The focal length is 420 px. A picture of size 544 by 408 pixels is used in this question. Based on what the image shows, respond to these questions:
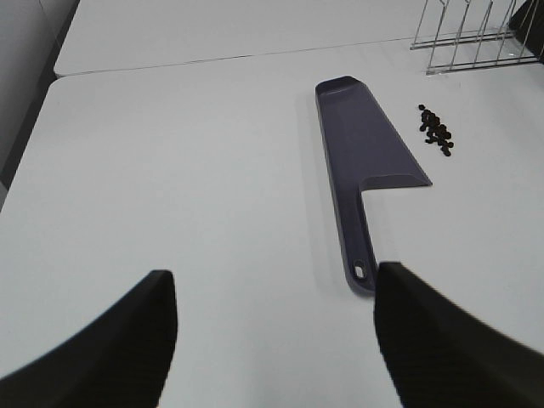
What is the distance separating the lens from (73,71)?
698 millimetres

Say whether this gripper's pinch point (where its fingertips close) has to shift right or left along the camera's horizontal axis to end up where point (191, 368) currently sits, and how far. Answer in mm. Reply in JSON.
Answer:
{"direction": "left", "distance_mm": 69}

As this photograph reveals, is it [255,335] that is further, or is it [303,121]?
[303,121]

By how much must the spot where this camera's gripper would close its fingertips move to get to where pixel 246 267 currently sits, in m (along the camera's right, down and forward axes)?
(-0.025, 0.053, 0.314)

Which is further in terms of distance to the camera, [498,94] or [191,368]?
[498,94]

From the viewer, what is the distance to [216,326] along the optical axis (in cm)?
39.3

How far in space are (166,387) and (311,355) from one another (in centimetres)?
12.7

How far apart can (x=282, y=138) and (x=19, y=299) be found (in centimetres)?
35.1

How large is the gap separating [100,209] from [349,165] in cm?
30.4

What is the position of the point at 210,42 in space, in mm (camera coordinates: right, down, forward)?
(-105, -249, 736)

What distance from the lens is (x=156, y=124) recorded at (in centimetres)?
59.6

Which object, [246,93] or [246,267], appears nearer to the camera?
[246,267]

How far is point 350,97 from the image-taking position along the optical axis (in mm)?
609

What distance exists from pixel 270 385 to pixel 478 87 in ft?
1.651

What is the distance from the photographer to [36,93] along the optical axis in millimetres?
776

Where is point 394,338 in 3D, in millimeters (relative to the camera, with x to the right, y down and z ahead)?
(31, 38, 106)

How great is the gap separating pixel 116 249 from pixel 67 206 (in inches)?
3.82

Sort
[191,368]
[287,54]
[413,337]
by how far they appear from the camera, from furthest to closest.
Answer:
[287,54]
[191,368]
[413,337]

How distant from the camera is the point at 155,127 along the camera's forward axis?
0.592 metres

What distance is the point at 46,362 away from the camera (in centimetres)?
7.5

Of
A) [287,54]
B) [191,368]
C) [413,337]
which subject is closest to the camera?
[413,337]

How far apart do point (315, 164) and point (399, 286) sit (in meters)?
0.428

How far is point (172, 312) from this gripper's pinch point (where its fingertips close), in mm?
28

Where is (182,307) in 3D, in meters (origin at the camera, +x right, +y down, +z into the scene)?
(-0.085, 0.118, 0.408)

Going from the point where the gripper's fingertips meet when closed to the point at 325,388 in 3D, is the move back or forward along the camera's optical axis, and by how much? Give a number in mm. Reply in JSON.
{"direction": "forward", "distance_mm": 230}

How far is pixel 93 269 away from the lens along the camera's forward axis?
44.4 centimetres

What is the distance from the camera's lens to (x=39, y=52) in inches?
32.20
